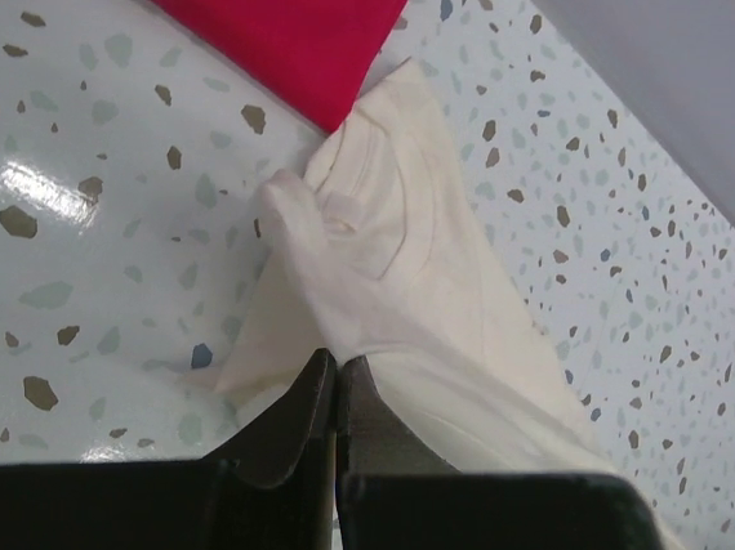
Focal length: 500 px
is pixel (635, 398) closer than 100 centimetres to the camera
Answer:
Yes.
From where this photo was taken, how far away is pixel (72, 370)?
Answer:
27.5 centimetres.
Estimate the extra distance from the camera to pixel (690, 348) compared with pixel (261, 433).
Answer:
48.5 centimetres.
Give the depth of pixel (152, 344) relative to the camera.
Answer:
29.5 centimetres.
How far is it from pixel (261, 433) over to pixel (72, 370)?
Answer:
24.0 centimetres.
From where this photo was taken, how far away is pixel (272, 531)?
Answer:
5.0 centimetres.
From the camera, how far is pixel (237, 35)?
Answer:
30.2 centimetres.
